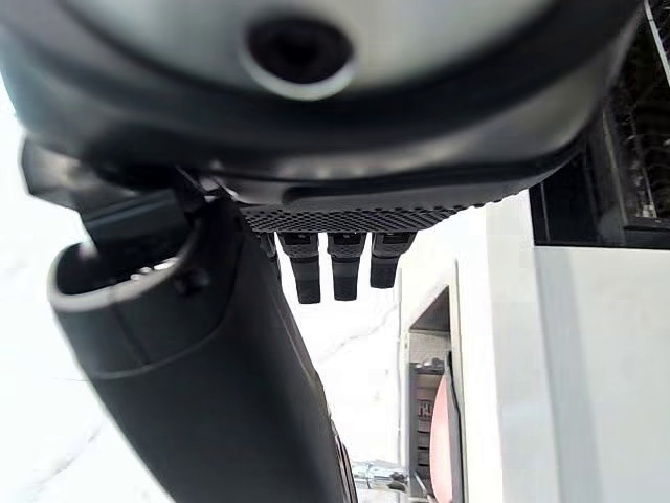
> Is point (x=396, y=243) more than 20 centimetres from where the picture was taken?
no
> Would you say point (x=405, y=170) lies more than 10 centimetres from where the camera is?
no
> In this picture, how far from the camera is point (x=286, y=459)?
7.0 centimetres
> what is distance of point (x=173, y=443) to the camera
5.8 centimetres
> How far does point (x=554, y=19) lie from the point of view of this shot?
4.1 centimetres
